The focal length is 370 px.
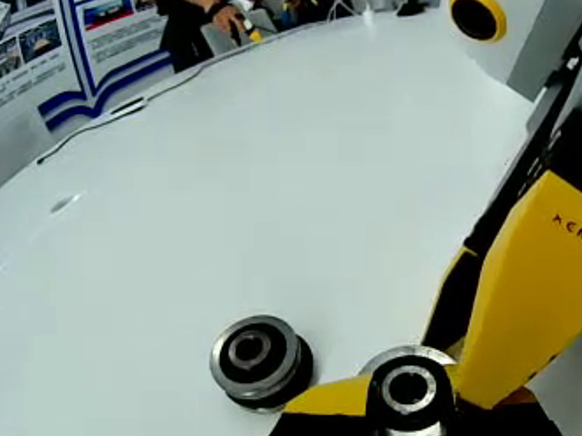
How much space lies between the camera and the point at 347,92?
0.477 m

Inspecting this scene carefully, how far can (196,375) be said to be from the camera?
0.172 m

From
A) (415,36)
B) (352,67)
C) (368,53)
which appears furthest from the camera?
(415,36)

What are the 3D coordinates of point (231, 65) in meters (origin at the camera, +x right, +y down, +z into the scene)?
(-0.189, -0.418, 0.988)

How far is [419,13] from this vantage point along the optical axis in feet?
3.998

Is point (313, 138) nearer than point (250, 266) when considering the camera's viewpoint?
No

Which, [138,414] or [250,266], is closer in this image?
[138,414]

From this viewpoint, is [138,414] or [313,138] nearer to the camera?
[138,414]

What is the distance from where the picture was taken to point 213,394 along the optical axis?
0.160m

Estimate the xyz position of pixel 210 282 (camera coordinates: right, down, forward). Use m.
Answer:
(-0.052, 0.039, 0.228)

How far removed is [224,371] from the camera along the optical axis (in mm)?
146

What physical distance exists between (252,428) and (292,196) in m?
0.179

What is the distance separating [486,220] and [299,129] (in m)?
0.291

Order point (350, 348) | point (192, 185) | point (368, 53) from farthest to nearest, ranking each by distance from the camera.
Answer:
point (368, 53) > point (192, 185) > point (350, 348)

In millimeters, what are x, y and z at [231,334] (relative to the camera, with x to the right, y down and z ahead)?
(-29, 51, 161)

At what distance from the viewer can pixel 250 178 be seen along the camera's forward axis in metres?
0.332

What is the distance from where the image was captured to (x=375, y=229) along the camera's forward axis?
223 millimetres

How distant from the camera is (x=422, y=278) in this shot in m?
0.179

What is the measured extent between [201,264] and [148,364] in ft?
0.264

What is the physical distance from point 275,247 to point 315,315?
0.222ft

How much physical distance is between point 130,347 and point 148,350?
0.016m

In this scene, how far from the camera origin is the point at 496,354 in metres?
0.065

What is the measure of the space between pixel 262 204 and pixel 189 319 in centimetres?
11.1
